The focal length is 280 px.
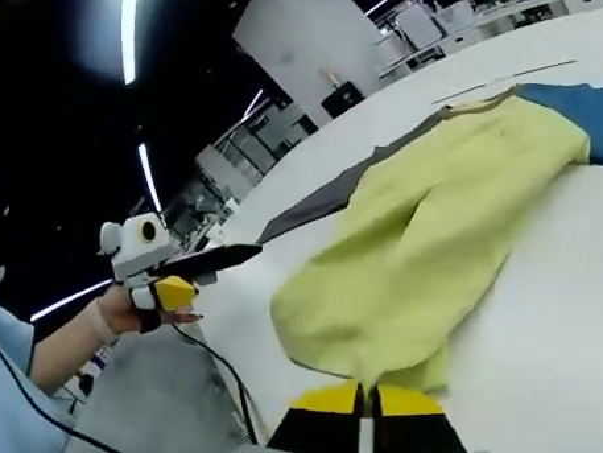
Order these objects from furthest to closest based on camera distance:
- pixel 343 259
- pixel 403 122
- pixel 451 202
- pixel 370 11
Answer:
pixel 370 11, pixel 403 122, pixel 343 259, pixel 451 202

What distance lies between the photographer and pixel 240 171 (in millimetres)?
5733

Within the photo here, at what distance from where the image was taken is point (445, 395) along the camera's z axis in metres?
0.102

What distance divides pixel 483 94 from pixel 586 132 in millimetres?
244

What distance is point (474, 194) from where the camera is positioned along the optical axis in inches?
6.34

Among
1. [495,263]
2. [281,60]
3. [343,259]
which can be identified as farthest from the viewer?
[281,60]

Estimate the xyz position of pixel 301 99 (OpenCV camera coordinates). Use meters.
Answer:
(-0.058, -1.497, 3.069)

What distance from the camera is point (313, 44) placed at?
2.398 meters

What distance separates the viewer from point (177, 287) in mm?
229

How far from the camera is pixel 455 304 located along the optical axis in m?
0.132

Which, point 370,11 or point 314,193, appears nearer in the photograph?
point 314,193

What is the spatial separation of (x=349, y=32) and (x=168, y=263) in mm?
3040

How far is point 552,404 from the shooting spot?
0.058 m

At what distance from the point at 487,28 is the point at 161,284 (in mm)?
2621

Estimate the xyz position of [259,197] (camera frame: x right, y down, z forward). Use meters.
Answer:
(-0.187, -0.127, 1.213)

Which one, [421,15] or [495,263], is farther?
[421,15]

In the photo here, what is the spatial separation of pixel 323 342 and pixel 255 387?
0.096 m

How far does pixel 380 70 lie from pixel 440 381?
9.081 ft

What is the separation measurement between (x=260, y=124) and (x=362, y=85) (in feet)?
10.186

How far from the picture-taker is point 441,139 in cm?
29.6

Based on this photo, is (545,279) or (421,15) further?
(421,15)

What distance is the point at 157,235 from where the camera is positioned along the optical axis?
31.4 centimetres

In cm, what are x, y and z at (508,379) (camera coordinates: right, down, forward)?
(8.7, 6.7, 8.2)
